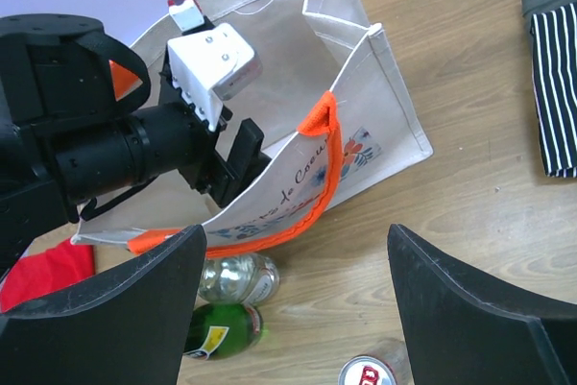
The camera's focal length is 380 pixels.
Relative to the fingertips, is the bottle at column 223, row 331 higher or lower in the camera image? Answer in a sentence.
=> In the camera image, the bottle at column 223, row 331 appears lower than the fingertips.
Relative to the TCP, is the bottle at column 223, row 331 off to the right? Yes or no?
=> no
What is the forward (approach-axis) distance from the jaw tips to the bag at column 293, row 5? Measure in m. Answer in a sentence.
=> The forward offset of the bag at column 293, row 5 from the gripper's fingertips along the gripper's axis is 0.293 m.
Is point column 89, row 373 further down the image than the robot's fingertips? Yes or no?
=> Yes.
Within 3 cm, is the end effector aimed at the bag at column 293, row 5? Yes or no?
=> no
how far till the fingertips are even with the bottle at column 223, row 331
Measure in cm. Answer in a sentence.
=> The forward offset of the bottle at column 223, row 331 from the gripper's fingertips along the gripper's axis is 6.6 cm.
